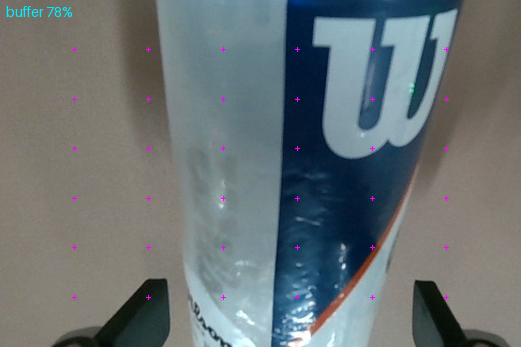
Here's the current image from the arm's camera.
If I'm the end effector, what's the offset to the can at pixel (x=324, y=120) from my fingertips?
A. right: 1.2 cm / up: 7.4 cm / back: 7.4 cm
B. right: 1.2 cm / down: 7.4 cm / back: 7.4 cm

A.

